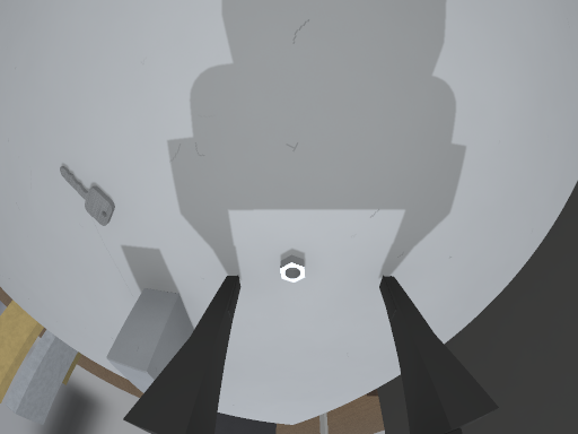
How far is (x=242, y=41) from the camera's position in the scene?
0.078m

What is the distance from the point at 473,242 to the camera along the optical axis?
0.124m

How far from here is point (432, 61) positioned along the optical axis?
77 millimetres

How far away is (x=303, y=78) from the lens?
0.086 m

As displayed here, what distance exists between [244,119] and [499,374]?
52.7 cm

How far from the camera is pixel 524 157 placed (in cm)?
9.4

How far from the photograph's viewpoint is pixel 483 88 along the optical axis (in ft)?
0.261

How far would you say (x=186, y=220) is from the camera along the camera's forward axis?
11.9cm

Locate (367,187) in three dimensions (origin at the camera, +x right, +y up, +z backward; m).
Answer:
(0.037, 0.014, -0.108)

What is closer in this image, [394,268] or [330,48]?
[330,48]

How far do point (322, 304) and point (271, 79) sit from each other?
0.132m

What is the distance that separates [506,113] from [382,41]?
8.2cm

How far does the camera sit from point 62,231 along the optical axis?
12.6cm

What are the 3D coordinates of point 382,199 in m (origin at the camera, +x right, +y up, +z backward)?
(0.046, 0.009, -0.111)

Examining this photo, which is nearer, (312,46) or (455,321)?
(312,46)

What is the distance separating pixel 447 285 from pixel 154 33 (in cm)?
23.1

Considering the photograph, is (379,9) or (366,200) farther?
(366,200)
